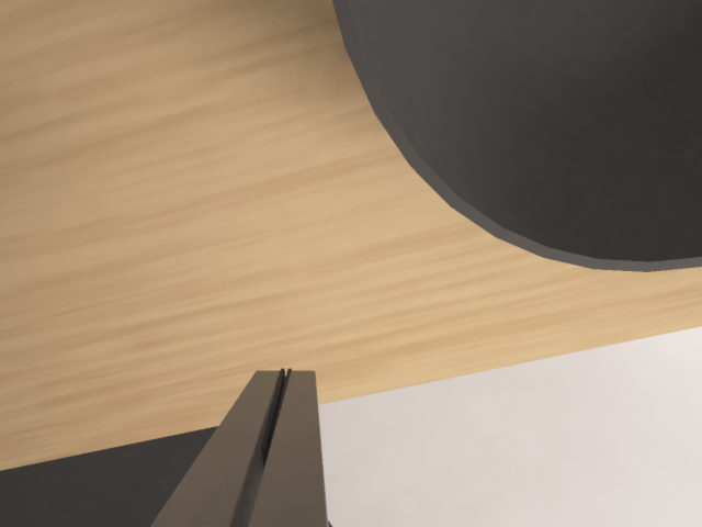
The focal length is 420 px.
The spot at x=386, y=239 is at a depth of 15.9 cm.
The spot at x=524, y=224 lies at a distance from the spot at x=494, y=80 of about 4.7 cm.
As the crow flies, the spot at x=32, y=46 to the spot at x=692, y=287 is 25.0 cm.
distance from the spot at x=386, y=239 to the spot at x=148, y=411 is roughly 13.7 cm
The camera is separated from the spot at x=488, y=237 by 15.9 cm.
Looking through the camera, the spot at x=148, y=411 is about 19.6 cm away.
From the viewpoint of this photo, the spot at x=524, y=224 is 11.2 cm away.
